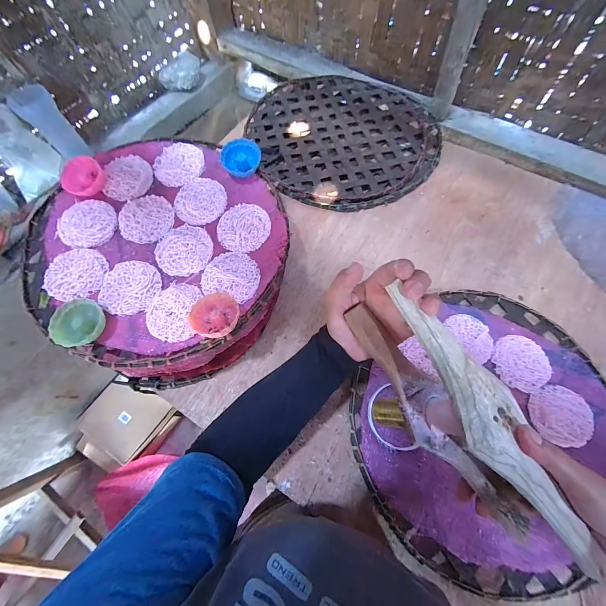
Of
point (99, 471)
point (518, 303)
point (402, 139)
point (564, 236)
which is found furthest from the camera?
point (99, 471)

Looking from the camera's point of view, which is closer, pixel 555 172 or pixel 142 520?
pixel 142 520

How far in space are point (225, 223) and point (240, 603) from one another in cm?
40.4

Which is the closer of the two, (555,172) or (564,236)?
(564,236)

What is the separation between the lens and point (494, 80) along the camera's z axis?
61.6 cm

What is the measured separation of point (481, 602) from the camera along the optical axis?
13.16 inches

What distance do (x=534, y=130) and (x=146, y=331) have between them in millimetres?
884

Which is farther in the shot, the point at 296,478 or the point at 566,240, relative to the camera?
the point at 566,240

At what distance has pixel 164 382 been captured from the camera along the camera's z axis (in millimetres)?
420

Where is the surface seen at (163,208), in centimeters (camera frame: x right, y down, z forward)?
(-21.0, -14.3, 42.7)

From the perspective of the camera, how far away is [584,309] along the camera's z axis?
1.532 feet

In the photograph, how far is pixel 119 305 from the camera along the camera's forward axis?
37.3cm

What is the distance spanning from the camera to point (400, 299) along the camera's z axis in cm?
23.9

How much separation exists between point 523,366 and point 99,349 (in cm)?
59.1

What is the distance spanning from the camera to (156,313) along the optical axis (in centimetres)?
36.8

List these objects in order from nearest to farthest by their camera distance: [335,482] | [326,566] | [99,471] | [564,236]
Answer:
[326,566] → [335,482] → [564,236] → [99,471]

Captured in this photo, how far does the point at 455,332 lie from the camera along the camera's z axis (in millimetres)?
442

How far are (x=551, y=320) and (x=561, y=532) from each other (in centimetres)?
34.1

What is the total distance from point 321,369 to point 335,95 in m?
0.653

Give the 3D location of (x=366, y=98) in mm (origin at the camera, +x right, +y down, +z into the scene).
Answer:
(145, -473, 652)

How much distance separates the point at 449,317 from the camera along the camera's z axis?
0.457m

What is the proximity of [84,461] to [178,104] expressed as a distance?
1308 millimetres

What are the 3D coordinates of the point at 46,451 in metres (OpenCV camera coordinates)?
(-0.905, 0.522, 0.996)
